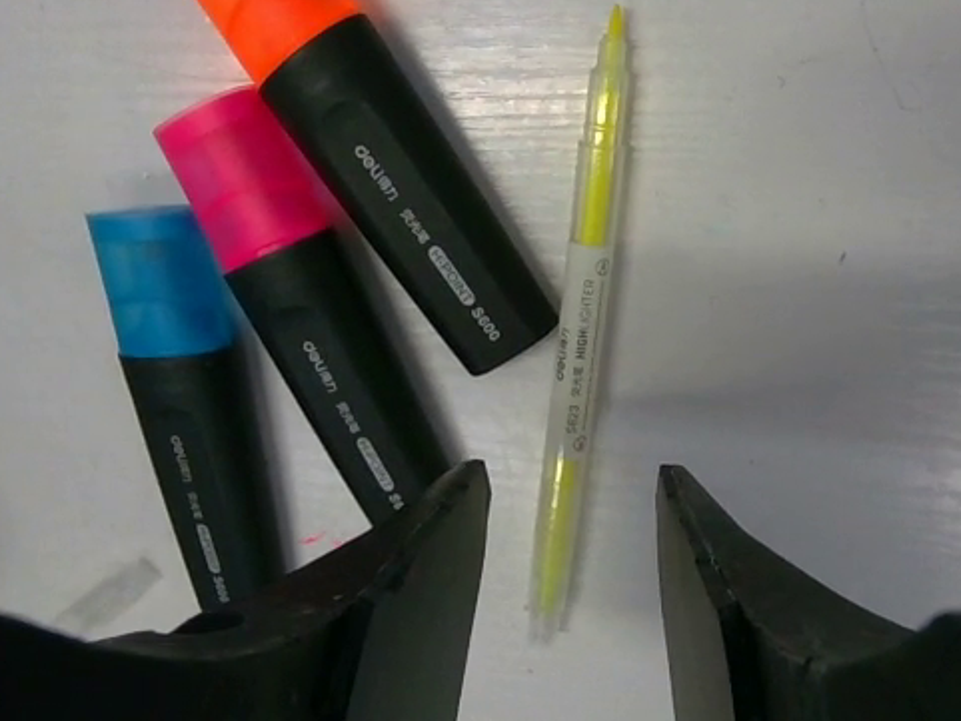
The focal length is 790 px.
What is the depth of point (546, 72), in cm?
15.9
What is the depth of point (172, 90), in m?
0.172
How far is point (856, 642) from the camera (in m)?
0.070
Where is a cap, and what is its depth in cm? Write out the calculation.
Pixel: (162, 278)
Edge pixels: (145, 208), (182, 355)
Span in the image = sqrt((182 - 145)^2 + (355 - 208)^2) = 152 px
Physical span ≈ 3.3 cm
Depth = focal length * physical span / span in the image = 790 * 3.3 / 152 = 17.2 cm
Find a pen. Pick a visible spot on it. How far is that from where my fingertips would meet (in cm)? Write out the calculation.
Where the fingertips would meet: at (567, 485), depth ≈ 14.9 cm
Pen: at (602, 164), depth ≈ 16.0 cm
Forward = object depth - fingertip depth = 16.0 - 14.9 = 1.1 cm
Right of the fingertips ≈ 0.7 cm
Down from the fingertips ≈ -6.4 cm
Total distance = sqrt(forward^2 + right^2 + down^2) = sqrt(1.1^2 + 0.7^2 + (-6.4)^2) = 6.5 cm
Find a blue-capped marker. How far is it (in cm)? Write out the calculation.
Pixel: (184, 364)
Edge pixels: (138, 414), (248, 387)
Span in the image = sqrt((248 - 138)^2 + (414 - 387)^2) = 113 px
Physical span ≈ 2.6 cm
Depth = focal length * physical span / span in the image = 790 * 2.6 / 113 = 18.2 cm
